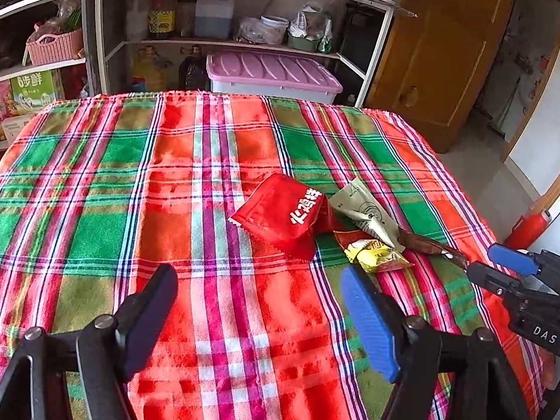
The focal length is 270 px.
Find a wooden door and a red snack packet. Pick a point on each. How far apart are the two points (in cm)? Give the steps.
Wooden door: pixel (459, 26), depth ≈ 82.5 cm
Red snack packet: pixel (284, 219), depth ≈ 18.3 cm
Difference across the image ≈ 126.7 cm
Depth difference = 82.5 - 18.3 = 64.2 cm
Total distance = √(difference across the image² + depth difference²) = √(126.7² + 64.2²) = 142.0 cm
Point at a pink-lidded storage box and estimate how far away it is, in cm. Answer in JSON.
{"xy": [271, 74], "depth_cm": 94.8}
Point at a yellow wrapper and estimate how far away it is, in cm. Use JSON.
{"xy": [376, 256], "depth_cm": 16.7}
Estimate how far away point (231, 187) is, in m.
0.226
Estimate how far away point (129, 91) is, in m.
1.076
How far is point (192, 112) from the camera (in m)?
0.297
